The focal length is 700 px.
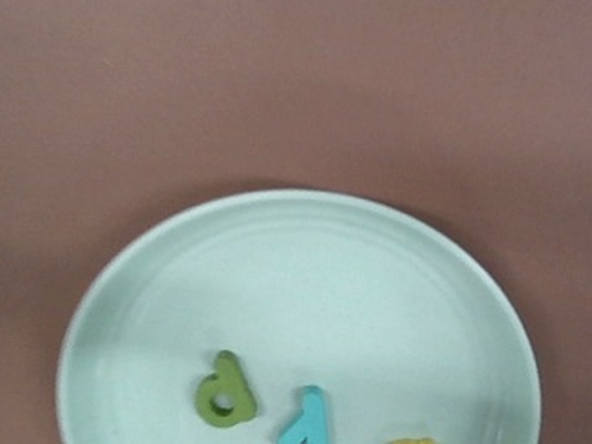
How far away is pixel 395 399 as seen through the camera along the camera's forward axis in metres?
0.296

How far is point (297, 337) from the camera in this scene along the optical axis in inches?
11.55

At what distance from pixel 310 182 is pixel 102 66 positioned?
0.294 feet

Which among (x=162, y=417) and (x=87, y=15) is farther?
(x=162, y=417)

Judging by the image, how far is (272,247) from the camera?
0.928ft

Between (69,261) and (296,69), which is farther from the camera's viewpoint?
(69,261)

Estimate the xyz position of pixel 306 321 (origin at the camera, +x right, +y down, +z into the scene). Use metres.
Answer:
(0.005, 0.042, 0.291)

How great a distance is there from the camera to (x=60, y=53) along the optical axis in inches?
10.93

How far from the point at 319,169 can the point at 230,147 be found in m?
0.035

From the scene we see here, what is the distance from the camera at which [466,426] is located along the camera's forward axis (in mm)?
292

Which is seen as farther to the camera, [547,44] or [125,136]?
[125,136]

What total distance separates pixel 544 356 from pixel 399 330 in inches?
2.53

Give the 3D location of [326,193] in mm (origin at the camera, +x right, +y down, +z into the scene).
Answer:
(11, -10, 255)

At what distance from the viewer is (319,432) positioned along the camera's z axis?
0.975 feet

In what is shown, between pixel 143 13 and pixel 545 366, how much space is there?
0.215 meters

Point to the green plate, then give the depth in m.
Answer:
[299, 274], 0.286 m

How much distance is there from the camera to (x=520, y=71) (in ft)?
0.864

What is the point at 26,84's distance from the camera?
282 mm
